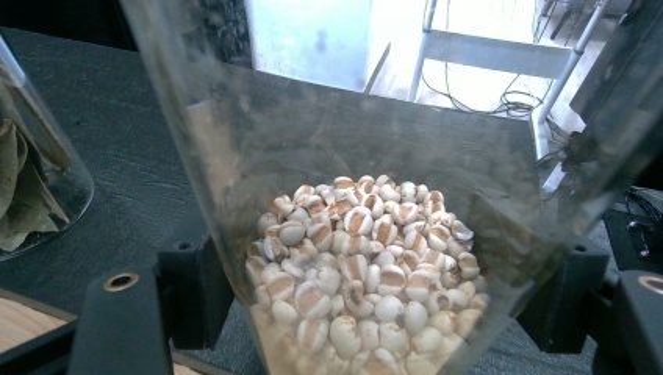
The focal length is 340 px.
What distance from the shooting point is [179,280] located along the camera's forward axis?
6.8 cm

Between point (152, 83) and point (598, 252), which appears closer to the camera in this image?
point (598, 252)

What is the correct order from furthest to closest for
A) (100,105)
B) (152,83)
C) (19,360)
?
(152,83), (100,105), (19,360)

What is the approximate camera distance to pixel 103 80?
0.826ft

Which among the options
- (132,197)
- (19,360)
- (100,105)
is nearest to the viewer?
(19,360)

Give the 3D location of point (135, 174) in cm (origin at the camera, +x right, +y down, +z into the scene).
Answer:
(-10.4, -0.7, 18.0)

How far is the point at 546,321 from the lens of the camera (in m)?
0.072

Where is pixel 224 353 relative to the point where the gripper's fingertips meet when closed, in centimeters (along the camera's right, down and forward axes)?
(-4.5, 4.9, 0.4)

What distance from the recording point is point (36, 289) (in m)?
0.132

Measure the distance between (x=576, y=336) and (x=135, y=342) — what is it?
0.277 ft

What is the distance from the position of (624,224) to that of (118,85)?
161.4 cm

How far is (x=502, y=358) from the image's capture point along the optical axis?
4.64 inches

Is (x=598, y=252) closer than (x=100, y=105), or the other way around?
(x=598, y=252)

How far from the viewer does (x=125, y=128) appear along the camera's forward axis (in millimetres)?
208

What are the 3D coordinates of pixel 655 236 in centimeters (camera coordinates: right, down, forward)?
(116.3, 17.4, 120.3)

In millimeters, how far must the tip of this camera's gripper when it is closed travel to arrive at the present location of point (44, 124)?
132

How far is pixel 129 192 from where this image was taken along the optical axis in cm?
17.0

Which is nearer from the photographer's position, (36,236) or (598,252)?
(598,252)

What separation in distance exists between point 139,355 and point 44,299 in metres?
0.119

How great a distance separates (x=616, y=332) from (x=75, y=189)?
197 millimetres

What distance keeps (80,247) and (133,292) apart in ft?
0.376

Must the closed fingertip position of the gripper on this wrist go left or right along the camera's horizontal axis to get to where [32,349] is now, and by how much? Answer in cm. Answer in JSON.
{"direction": "left", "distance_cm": 5.8}

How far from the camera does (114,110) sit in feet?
0.732

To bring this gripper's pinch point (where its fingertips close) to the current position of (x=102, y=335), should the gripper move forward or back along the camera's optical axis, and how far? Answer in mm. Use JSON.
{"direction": "back", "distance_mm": 63}

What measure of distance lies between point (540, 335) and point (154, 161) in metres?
0.190

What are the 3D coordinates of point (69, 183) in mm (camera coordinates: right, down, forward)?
(-118, -2, 153)

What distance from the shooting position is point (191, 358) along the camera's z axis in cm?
10.1
